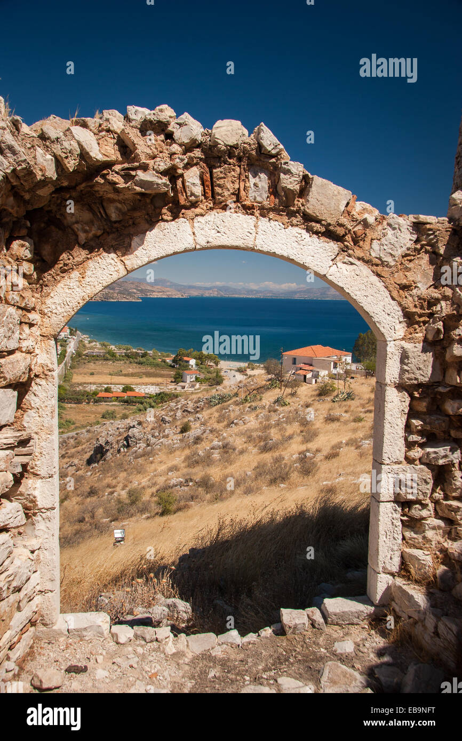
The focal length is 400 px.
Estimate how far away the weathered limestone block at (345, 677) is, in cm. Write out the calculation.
Opposite edges: (319, 678), (366, 679)
True span ≈ 37.6 cm
Apparent span = √((366 - 319)² + (679 - 678)²) = 47 px
Depth = focal length × true span / apparent span = 400 × 37.6 / 47 = 320.0 cm
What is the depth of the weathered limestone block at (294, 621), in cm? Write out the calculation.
Opposite edges: (280, 621), (308, 621)
True span ≈ 26.8 cm
Apparent span = 308 - 280 = 28 px
Depth = focal length × true span / apparent span = 400 × 26.8 / 28 = 382.9 cm
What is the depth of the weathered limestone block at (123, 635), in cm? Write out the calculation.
Opposite edges: (110, 632), (134, 632)
True span ≈ 22.3 cm
Apparent span = 134 - 110 = 24 px
Depth = focal length × true span / apparent span = 400 × 22.3 / 24 = 371.7 cm
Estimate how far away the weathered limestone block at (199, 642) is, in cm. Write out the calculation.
Opposite edges: (187, 645), (217, 640)
True span ≈ 28.8 cm
Apparent span = √((217 - 187)² + (645 - 640)²) = 30 px
Depth = focal length × true span / apparent span = 400 × 28.8 / 30 = 384.0 cm
